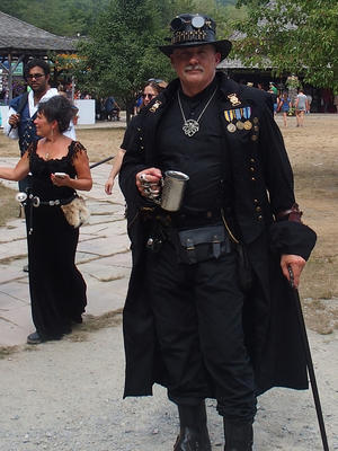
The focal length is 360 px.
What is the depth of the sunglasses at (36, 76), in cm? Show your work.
Edge pixels: (27, 77), (44, 74)
Actual size ~ 13.6 cm
Apparent size = sqrt((44 - 27)**2 + (77 - 74)**2) = 17 px
Distance = focal length * actual size / apparent size = 360 * 13.6 / 17 = 288.0 cm
